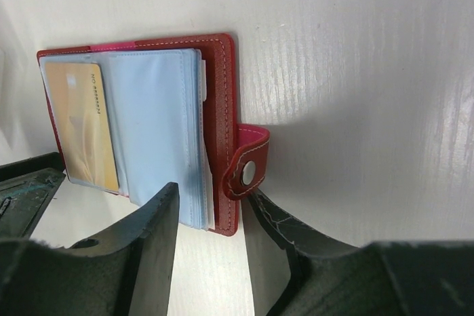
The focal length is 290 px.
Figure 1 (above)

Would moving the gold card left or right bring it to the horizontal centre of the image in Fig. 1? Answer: right
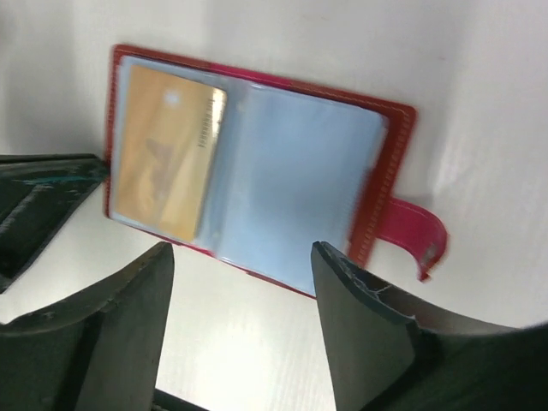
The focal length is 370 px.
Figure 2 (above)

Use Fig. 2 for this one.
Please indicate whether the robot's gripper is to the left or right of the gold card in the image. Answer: right
